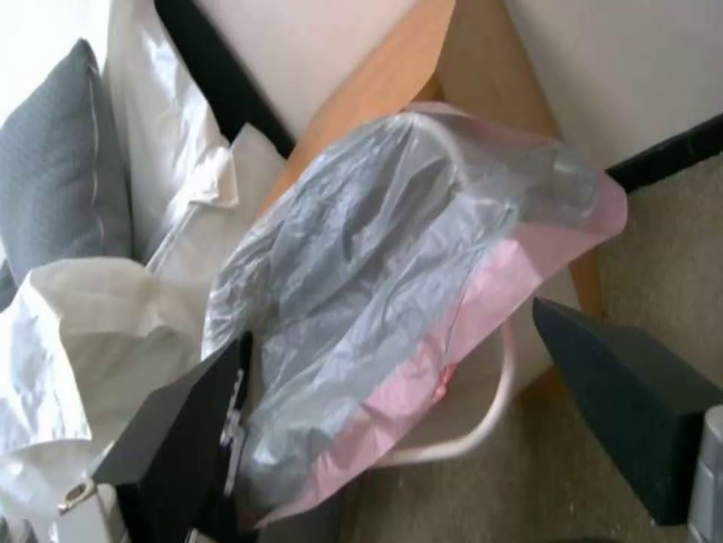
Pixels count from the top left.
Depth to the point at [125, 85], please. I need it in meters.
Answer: 0.68m
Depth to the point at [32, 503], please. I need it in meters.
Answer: 0.40m
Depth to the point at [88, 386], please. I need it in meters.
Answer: 0.43m
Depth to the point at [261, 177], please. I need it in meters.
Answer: 0.75m
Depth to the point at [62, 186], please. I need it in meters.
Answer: 0.60m
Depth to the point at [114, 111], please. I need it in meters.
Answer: 0.68m
